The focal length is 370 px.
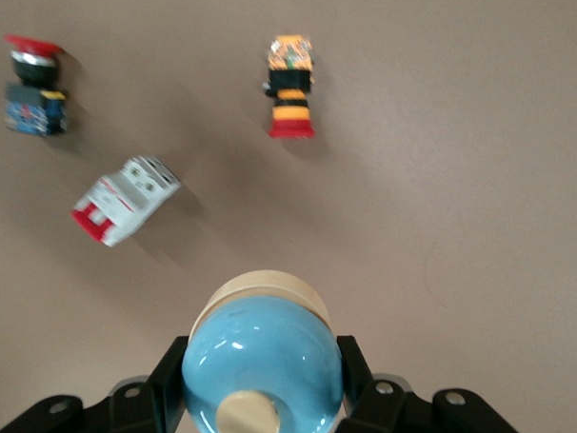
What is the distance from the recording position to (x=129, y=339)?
39.5cm

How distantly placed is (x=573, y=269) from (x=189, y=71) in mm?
381

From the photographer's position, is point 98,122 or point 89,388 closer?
point 98,122

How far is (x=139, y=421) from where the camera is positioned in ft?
0.312

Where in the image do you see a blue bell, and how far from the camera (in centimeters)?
(264, 367), 11.0 centimeters

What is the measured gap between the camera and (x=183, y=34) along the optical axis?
1.016ft

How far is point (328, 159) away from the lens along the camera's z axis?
0.325 meters

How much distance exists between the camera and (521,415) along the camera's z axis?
1.206 ft

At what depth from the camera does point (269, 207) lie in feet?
1.123

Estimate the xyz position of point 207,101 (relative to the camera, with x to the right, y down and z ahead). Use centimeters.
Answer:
(-7.1, -10.1, 32.2)

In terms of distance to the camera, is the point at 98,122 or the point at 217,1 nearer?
the point at 217,1

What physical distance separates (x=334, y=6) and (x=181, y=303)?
12.13 inches

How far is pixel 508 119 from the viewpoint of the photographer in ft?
0.982

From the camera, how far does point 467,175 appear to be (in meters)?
0.315

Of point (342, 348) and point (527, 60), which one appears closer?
point (342, 348)

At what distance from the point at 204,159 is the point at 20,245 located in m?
0.221

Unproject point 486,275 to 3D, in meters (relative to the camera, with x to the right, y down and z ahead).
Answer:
(0.181, 0.054, 0.335)

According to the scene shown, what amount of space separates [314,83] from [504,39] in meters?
0.151
